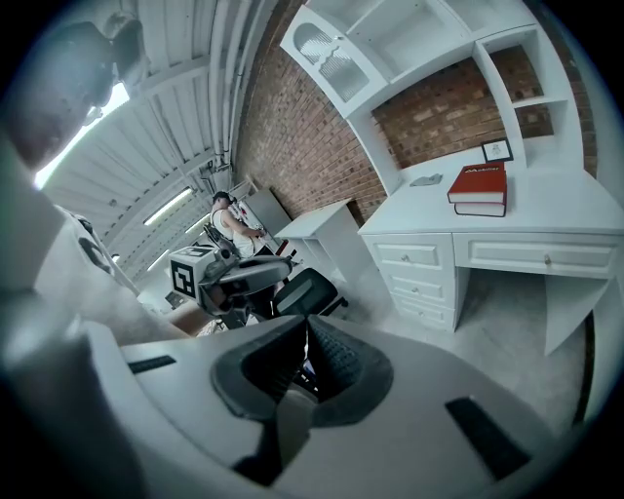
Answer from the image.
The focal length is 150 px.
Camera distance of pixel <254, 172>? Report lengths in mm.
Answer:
2655 mm.
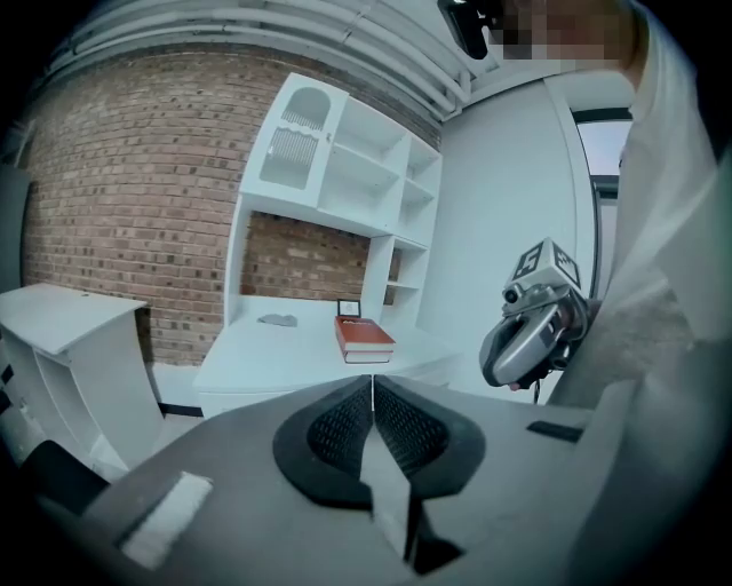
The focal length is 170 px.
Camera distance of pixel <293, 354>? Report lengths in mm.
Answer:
505 mm.
